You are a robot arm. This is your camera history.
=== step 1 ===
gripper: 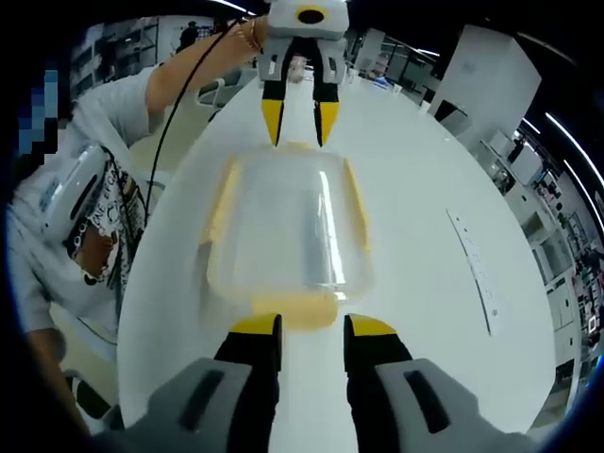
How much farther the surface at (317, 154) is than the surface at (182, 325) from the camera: 22.8 cm.
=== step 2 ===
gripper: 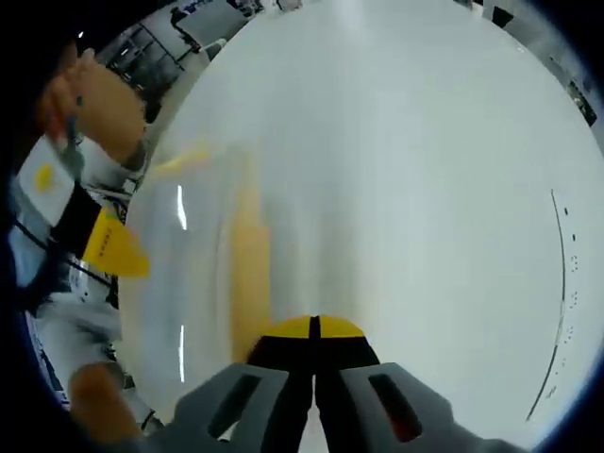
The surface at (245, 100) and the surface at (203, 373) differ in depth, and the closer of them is the surface at (203, 373).
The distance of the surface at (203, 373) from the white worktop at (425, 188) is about 28.4 cm.
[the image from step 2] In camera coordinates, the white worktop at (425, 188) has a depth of 14.2 cm.
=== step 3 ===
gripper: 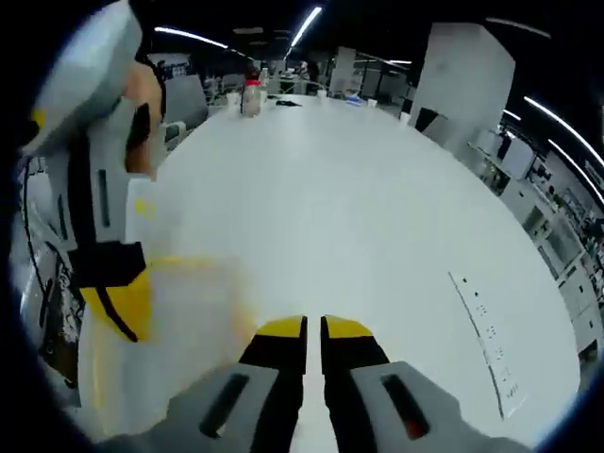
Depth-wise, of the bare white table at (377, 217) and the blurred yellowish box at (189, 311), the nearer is the blurred yellowish box.
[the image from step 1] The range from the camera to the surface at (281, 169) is 34.3 cm.
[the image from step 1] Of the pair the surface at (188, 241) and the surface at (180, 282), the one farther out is the surface at (188, 241).
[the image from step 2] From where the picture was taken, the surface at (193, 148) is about 23.0 cm away.
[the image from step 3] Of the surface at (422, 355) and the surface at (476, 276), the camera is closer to the surface at (422, 355).
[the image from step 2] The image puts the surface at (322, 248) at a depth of 15.2 cm.
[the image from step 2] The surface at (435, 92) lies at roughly 16.0 cm from the camera.
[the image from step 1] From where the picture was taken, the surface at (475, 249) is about 33.7 cm away.
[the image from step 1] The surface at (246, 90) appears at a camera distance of 60.8 cm.
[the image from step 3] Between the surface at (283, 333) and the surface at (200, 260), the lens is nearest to the surface at (283, 333).
